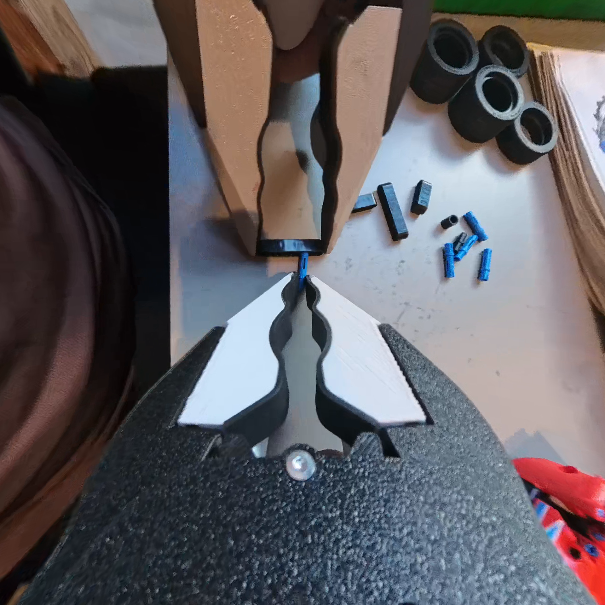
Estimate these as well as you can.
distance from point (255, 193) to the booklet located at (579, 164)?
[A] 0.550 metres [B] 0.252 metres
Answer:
[B] 0.252 metres
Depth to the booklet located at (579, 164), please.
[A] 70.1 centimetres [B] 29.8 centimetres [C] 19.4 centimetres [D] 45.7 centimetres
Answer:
[C] 19.4 centimetres
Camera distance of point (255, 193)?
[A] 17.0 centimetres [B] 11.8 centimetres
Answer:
[B] 11.8 centimetres
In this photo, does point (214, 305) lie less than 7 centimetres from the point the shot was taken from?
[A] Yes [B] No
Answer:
[B] No
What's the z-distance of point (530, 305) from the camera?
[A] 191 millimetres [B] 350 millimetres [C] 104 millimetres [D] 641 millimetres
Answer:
[A] 191 millimetres
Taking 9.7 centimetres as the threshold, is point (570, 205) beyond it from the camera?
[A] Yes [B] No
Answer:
[A] Yes
